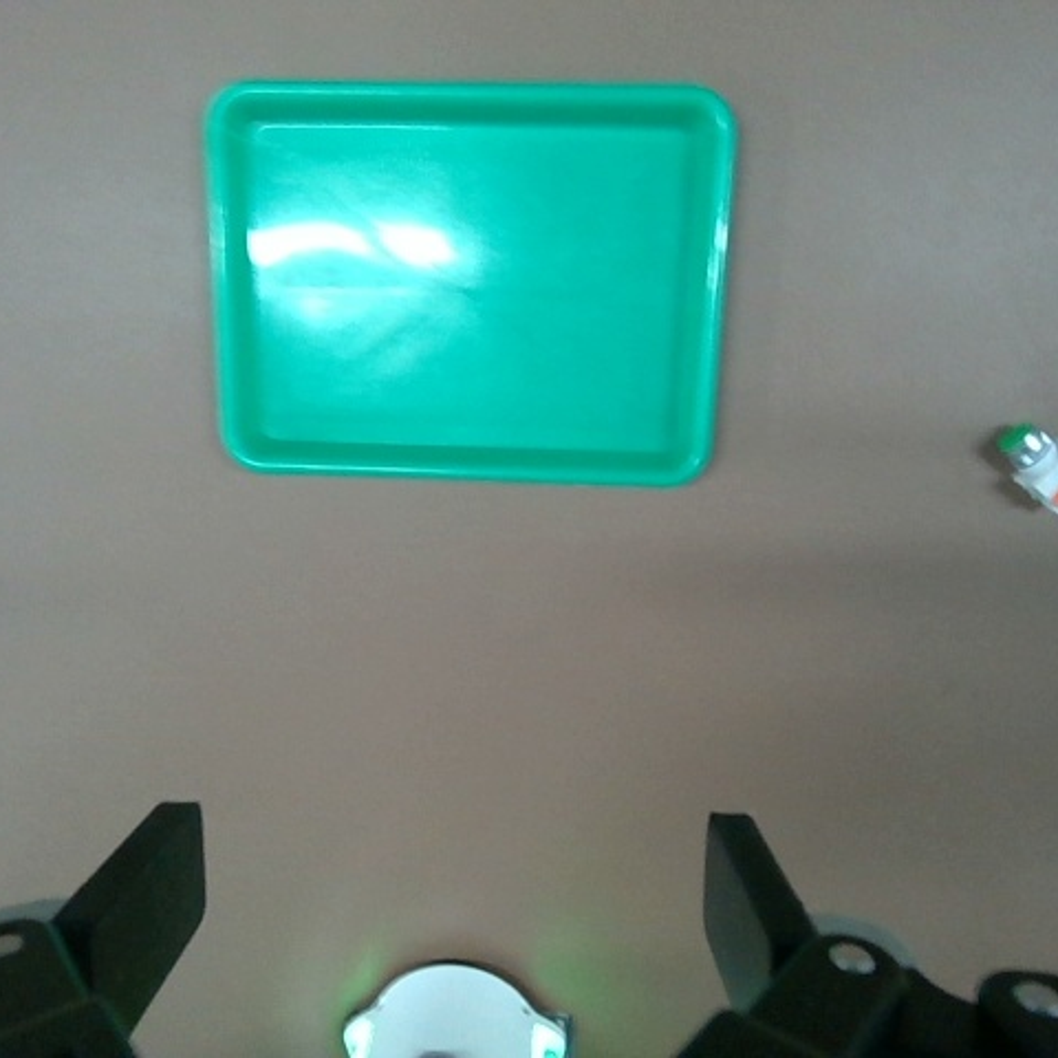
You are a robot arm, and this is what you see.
I'm curious, which is larger in real life, the green tray at [470, 276] or the green buttons?
(A) the green tray
(B) the green buttons
Answer: A
What horizontal direction, left or right, takes the green tray at [470, 276] to the green buttons in this picture?
(A) left
(B) right
Answer: B
Determine whether the green tray at [470, 276] is down or up from the green buttons in the image.
(A) down
(B) up
Answer: B
